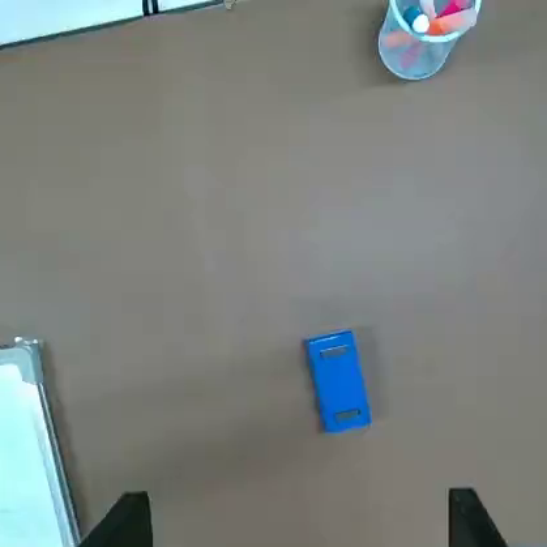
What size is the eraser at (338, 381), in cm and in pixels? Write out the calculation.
Physical size ≈ 11.1 cm
Edges: (329, 334), (348, 431)
Apparent size = √((348 - 329)² + (431 - 334)²) = 99 px
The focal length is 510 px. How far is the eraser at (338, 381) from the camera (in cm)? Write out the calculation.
Depth = focal length × physical size / apparent size = 510 × 11.1 / 99 = 57.2 cm
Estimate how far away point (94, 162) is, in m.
0.569
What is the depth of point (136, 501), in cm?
13.2
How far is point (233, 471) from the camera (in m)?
0.591
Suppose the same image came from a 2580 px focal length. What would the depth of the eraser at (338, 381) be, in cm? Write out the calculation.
Depth = focal length × physical size / apparent size = 2580 × 11.1 / 99 = 289.3 cm
